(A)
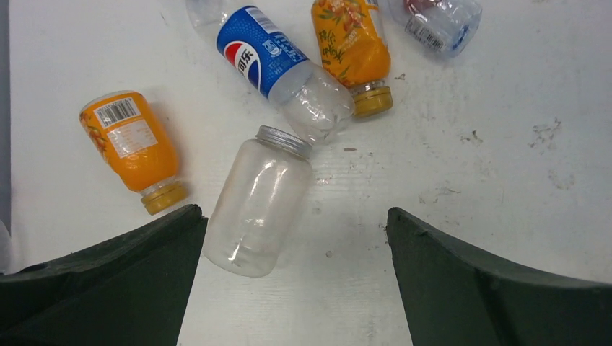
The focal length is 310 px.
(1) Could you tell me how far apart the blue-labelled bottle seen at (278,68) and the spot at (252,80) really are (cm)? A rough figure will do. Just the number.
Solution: 3
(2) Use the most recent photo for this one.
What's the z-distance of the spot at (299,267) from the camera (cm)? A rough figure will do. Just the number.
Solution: 32
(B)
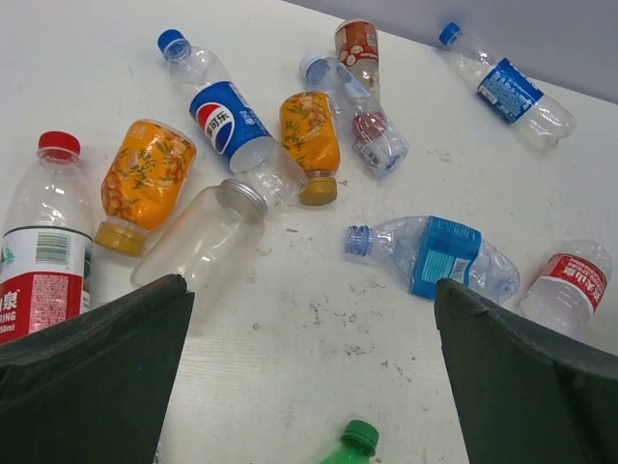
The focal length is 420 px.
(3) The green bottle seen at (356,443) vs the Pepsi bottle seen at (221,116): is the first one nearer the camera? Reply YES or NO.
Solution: YES.
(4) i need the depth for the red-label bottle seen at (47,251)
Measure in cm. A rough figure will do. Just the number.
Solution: 32
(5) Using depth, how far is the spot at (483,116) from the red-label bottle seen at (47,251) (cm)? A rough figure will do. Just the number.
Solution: 57
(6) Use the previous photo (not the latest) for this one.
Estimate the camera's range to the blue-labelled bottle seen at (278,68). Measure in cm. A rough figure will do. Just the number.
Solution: 27
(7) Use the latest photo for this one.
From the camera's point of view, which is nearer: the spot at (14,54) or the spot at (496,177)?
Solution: spot at (14,54)
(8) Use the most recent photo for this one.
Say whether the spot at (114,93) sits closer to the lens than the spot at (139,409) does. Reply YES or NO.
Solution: NO.
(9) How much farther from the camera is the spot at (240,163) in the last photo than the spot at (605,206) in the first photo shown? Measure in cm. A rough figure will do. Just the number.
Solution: 12
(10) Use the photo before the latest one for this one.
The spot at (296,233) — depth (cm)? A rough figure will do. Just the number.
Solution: 32
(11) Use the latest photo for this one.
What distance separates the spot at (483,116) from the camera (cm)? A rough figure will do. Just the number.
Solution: 61
